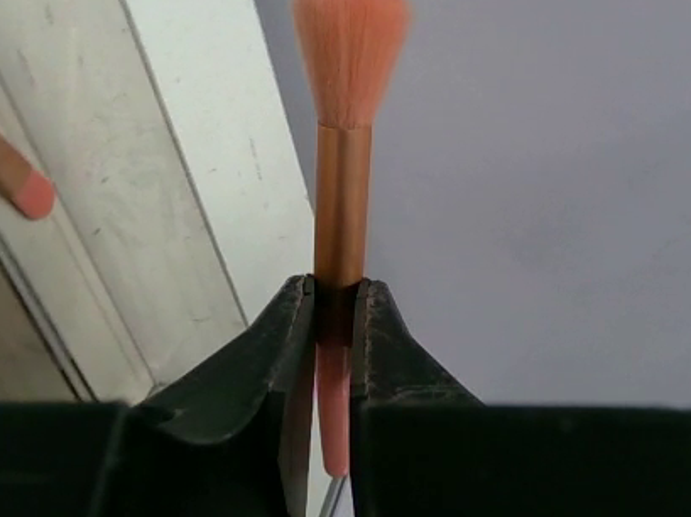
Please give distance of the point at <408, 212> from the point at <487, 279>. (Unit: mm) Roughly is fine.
90 mm.
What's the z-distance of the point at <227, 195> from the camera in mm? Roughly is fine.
371 mm.
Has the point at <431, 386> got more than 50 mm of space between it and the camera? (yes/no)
Yes.
